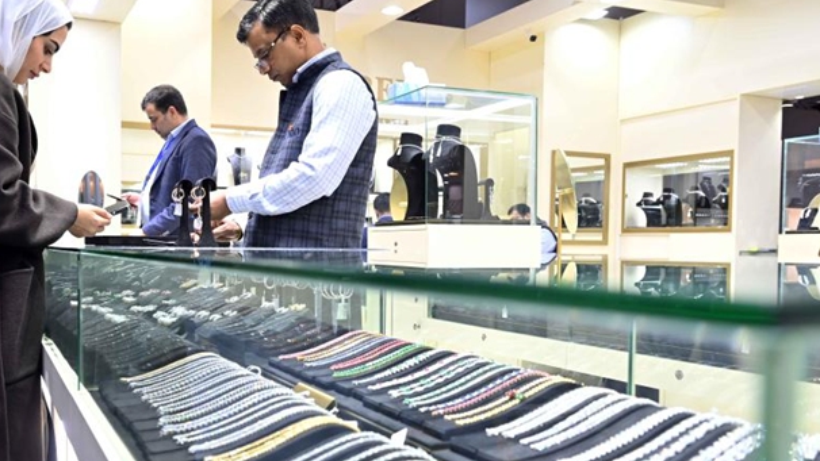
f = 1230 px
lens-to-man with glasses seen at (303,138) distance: 322 cm
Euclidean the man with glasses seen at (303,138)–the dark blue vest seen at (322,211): 20 cm
